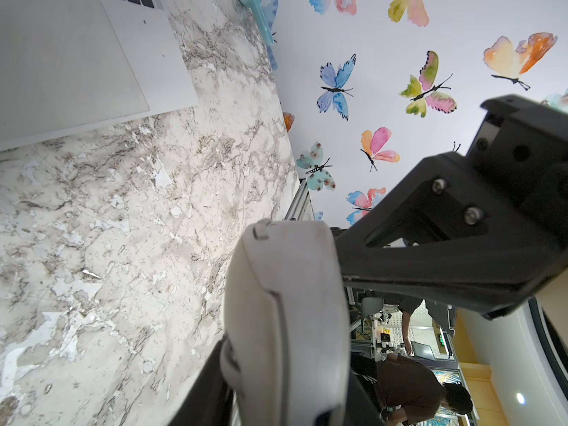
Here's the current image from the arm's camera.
### i need the depth for the point at (153,281)
(in cm)
22.5 cm

### i need the depth for the point at (369,229)
(in cm)
10.9 cm

### i need the depth for the point at (338,91)
(in cm)
65.6 cm

### i need the depth for the point at (482,204)
(in cm)
10.2 cm

### i need the depth for the point at (62,126)
(in cm)
16.2 cm

